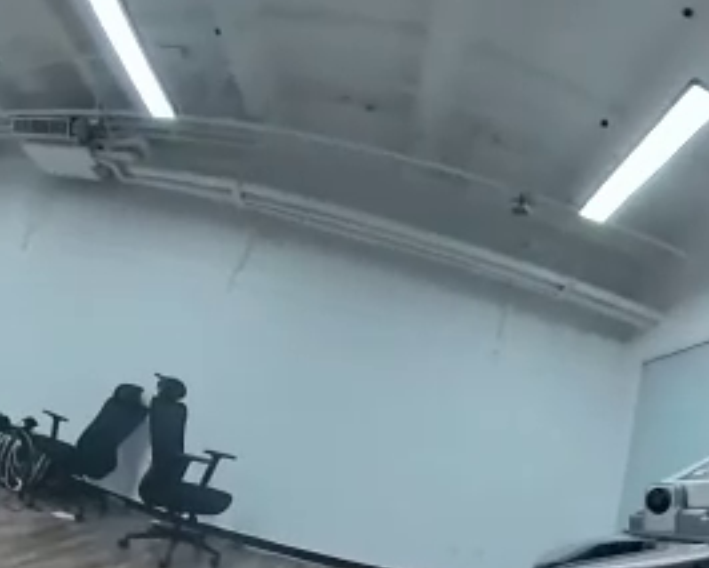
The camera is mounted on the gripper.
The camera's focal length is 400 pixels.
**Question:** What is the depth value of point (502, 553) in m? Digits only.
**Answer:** 2.69

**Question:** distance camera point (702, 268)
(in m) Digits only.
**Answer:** 2.63

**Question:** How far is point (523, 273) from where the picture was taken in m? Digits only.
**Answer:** 3.18

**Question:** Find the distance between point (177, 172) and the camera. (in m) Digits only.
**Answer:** 3.62

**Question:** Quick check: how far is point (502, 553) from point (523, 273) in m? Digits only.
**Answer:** 2.41

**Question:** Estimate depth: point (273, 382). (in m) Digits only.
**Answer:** 3.39

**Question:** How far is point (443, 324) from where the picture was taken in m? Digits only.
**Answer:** 3.56

